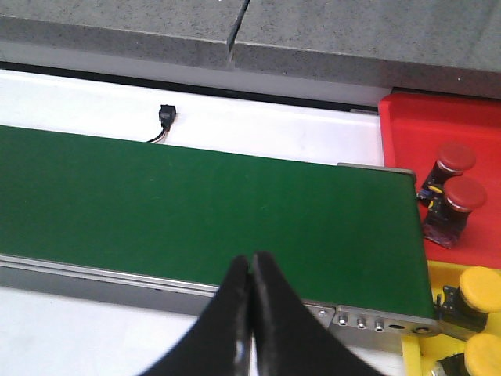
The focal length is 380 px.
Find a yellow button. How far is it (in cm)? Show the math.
Pixel: (479, 282)
Endpoints: (480, 266), (480, 311)
Apparent size = 311 − 266 = 45 px
Real size ≈ 3.6 cm
Distance = focal length × real size / apparent size = 380 × 3.6 / 45 = 30.4 cm
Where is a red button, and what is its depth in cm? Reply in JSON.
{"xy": [456, 156], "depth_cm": 39.5}
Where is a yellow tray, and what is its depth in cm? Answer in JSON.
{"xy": [421, 352], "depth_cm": 34.7}
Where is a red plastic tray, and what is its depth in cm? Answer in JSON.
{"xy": [418, 121], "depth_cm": 53.4}
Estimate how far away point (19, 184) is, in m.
0.378
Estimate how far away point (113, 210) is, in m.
0.359
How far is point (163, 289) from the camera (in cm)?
32.2
